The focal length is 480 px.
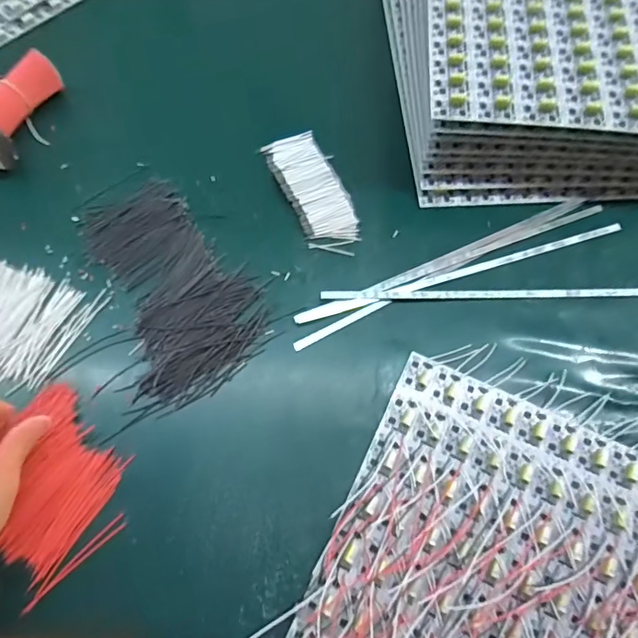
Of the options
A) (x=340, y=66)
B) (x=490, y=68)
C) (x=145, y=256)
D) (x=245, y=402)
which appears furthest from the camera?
(x=340, y=66)

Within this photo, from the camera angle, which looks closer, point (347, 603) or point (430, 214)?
point (347, 603)

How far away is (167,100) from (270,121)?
104 millimetres

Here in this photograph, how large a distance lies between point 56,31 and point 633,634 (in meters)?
0.722

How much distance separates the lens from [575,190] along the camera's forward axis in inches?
18.65

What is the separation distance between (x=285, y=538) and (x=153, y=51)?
0.488m

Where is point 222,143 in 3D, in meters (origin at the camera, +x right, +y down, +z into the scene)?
(-0.096, -0.164, 0.468)

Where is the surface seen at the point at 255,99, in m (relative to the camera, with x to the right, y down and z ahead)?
(-0.067, -0.214, 0.498)

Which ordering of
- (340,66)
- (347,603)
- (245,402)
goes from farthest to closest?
(340,66) > (245,402) > (347,603)

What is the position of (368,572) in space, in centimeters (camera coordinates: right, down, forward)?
(3.2, 16.9, 30.3)

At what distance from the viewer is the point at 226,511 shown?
12.49 inches

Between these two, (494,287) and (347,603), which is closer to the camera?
(347,603)

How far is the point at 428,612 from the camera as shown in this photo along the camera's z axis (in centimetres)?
29.6

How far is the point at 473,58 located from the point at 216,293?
294 millimetres

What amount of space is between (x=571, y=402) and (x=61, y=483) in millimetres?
386

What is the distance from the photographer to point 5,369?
0.345 meters

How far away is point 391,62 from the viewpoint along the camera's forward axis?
1.764 feet

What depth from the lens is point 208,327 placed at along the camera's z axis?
0.376m

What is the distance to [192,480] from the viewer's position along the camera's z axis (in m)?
0.323

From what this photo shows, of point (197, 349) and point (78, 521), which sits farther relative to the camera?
point (197, 349)

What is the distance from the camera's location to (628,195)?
1.577ft

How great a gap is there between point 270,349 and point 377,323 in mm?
89

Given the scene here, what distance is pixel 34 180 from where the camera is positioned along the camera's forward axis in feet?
1.415
